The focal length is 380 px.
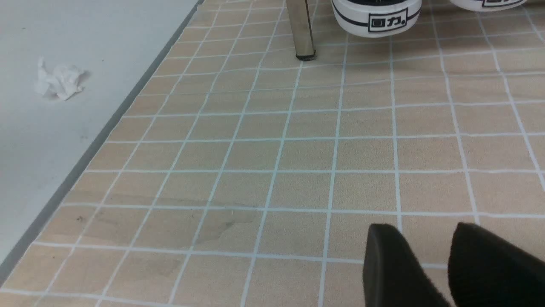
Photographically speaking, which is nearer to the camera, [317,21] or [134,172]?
[134,172]

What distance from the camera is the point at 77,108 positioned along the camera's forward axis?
457mm

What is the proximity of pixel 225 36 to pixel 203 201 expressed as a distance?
0.29 m

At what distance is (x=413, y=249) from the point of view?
0.804 feet

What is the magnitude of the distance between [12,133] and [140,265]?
28.9 cm

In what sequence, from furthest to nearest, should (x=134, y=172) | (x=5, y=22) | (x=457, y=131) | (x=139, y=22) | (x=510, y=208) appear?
(x=5, y=22) → (x=139, y=22) → (x=134, y=172) → (x=457, y=131) → (x=510, y=208)

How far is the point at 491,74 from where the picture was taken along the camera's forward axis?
355 millimetres

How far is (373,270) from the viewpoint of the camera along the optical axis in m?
0.10

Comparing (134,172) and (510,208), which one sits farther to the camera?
(134,172)

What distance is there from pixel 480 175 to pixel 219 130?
226mm

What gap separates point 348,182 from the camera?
29.5 cm

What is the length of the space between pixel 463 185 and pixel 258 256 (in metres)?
0.15

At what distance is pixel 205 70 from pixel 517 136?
0.33 metres

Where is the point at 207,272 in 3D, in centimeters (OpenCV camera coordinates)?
(-4.6, 7.7, 26.1)

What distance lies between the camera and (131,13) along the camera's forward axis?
0.65 metres

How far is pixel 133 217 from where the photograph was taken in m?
0.31

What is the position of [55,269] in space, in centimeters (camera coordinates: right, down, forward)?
(-16.3, 8.2, 28.7)

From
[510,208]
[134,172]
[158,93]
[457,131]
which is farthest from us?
[158,93]

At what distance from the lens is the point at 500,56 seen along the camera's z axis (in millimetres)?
371

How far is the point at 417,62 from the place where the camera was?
1.283 feet

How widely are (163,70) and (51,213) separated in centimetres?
22.2

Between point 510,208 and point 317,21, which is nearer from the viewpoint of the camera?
point 510,208

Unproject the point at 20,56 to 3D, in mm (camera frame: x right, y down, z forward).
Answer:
(-400, -160, 606)
